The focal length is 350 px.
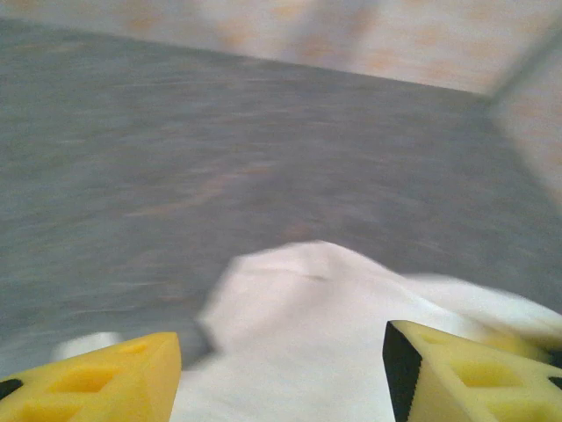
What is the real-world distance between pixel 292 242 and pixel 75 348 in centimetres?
23.6

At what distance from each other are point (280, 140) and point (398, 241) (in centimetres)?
21.4

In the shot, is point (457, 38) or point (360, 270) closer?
point (360, 270)

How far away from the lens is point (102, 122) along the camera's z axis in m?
0.414

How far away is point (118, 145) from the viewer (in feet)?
1.324

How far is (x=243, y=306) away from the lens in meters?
0.348

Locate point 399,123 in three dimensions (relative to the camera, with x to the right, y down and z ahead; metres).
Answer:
(0.218, -0.157, 0.613)

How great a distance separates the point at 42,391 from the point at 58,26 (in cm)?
57.1

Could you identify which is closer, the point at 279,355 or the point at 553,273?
the point at 279,355

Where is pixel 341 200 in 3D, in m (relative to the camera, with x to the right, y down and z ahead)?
(0.087, -0.016, 0.469)

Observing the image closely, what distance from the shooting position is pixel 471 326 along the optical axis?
0.419 meters

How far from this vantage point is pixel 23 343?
27.5cm

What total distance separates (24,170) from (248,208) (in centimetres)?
23.8

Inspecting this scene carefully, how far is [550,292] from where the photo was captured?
1.641 feet

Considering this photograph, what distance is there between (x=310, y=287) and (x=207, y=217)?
13.8 centimetres

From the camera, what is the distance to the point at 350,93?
615mm

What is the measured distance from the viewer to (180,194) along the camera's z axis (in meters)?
0.395

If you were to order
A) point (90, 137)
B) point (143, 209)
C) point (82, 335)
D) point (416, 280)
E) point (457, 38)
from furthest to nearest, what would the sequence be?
point (457, 38)
point (416, 280)
point (90, 137)
point (143, 209)
point (82, 335)

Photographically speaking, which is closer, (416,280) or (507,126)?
(416,280)

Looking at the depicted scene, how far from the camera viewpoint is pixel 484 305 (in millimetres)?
446

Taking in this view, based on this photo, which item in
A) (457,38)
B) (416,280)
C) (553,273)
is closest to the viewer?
(416,280)

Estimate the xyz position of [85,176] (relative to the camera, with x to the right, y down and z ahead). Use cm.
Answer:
(-20.6, -3.8, 37.0)

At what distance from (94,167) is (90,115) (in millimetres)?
79
